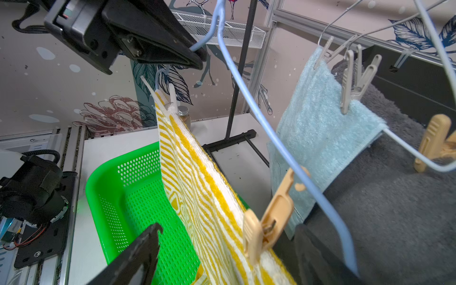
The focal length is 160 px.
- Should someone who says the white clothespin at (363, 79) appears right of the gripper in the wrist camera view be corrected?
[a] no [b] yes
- a
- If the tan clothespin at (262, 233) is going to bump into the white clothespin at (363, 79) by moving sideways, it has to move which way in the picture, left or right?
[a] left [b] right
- b
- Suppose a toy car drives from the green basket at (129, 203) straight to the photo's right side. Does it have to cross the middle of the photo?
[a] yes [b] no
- a
